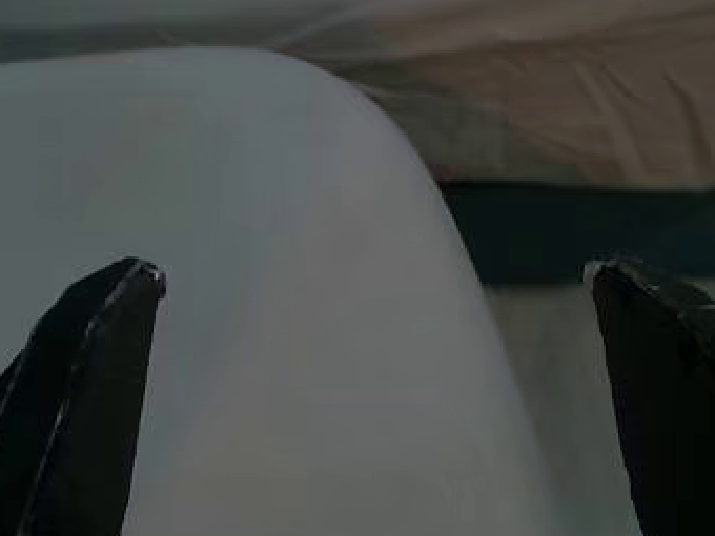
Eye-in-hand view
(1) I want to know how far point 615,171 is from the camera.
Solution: 633 millimetres
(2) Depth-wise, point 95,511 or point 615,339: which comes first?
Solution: Point 95,511
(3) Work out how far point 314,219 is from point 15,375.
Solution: 405 millimetres
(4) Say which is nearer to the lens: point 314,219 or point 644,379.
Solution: Point 644,379
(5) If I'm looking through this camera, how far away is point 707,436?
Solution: 84 millimetres
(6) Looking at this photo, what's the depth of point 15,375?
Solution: 81 millimetres
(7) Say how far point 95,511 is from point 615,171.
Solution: 596 millimetres
